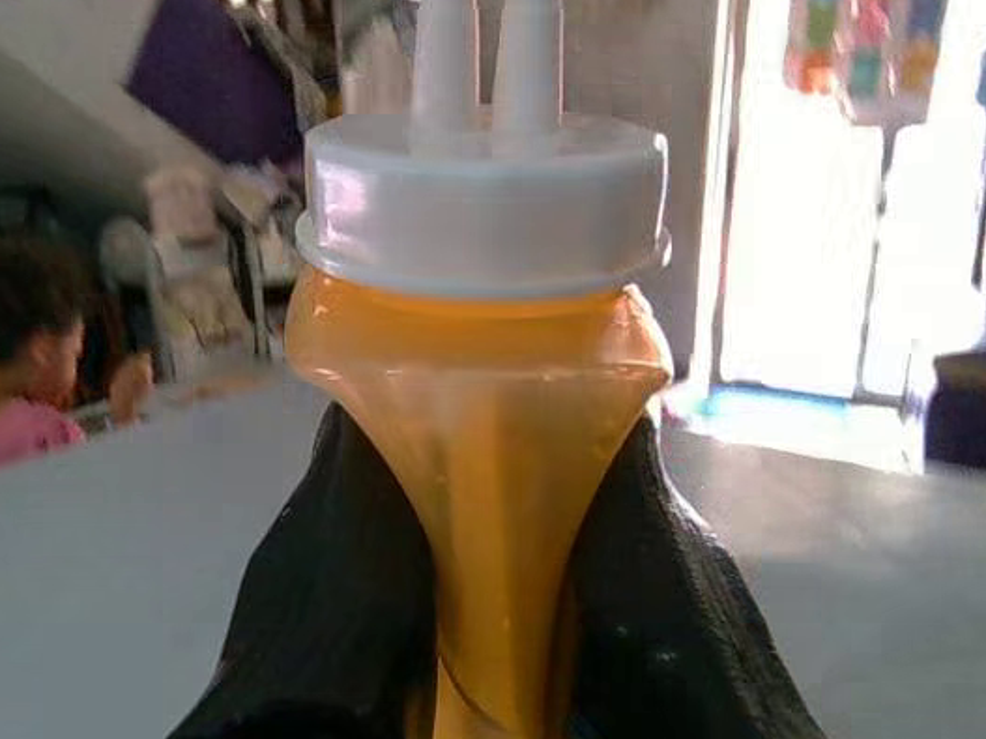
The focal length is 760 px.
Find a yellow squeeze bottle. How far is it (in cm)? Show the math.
Pixel: (466, 311)
Edges: (289, 353), (667, 353)
Span in the image = 667 − 289 = 378 px
True span ≈ 3.3 cm
Depth = focal length × true span / span in the image = 760 × 3.3 / 378 = 6.6 cm
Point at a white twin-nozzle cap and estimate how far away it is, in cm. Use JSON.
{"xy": [449, 199], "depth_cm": 5.9}
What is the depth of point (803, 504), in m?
0.47
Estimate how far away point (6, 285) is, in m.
0.94
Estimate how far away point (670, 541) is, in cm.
6.1
